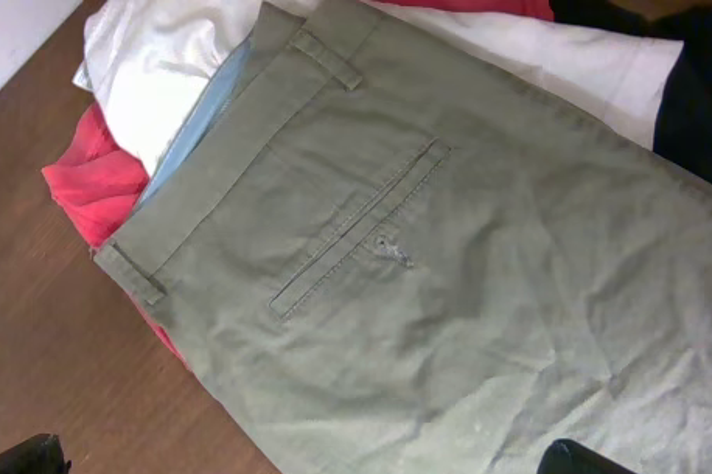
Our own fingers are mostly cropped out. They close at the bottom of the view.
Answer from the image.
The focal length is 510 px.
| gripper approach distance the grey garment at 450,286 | 169 mm |
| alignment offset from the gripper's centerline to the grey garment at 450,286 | right: 77 mm, down: 44 mm |
